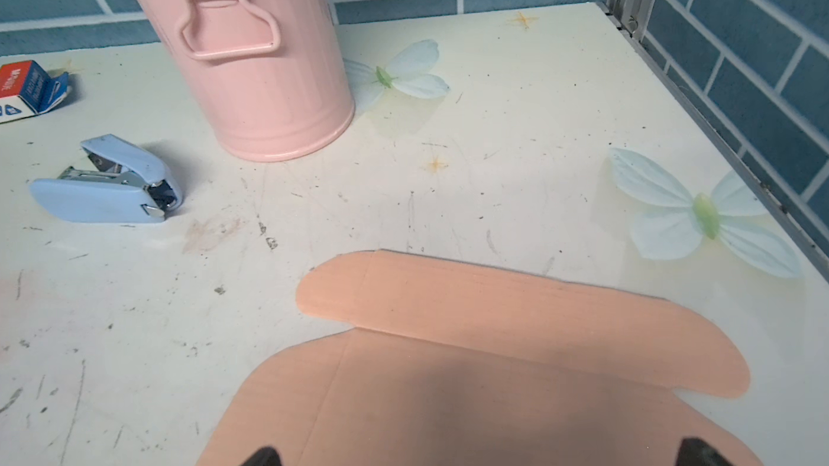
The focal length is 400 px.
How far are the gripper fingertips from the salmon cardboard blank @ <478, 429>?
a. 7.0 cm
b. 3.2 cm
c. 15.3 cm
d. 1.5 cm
a
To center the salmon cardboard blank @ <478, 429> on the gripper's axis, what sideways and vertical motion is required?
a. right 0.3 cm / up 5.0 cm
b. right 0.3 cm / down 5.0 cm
b
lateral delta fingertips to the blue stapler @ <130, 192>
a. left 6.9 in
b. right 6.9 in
a
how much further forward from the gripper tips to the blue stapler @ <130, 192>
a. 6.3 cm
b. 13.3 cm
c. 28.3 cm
b
